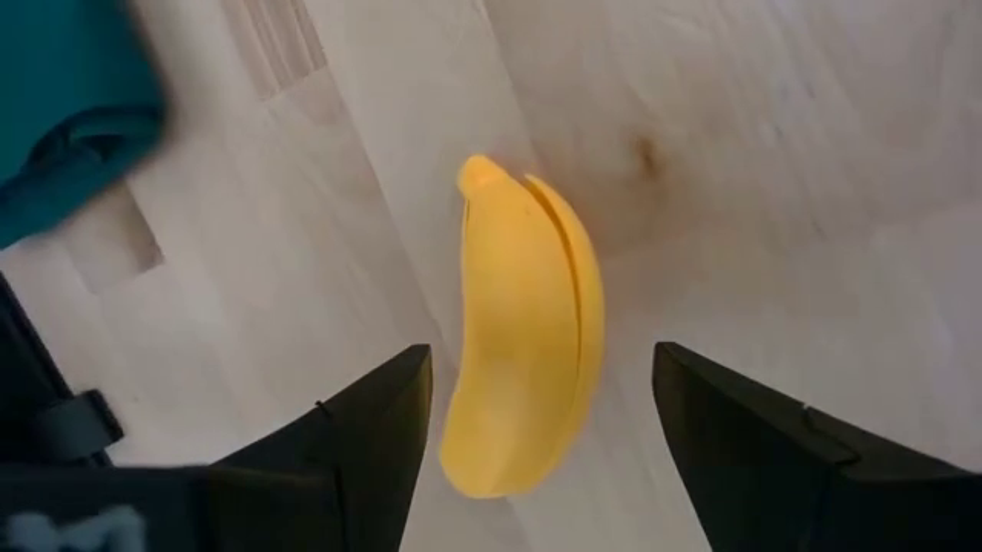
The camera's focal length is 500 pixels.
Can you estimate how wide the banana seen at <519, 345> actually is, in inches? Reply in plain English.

A gripper closing on the banana seen at <519, 345> needs an opening of about 1.4 in.

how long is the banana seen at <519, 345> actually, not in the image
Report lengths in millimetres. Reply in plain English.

The longest side of the banana seen at <519, 345> is approximately 88 mm.

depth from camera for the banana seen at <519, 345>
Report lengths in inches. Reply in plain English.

The banana seen at <519, 345> appears at a camera distance of 4.9 in.

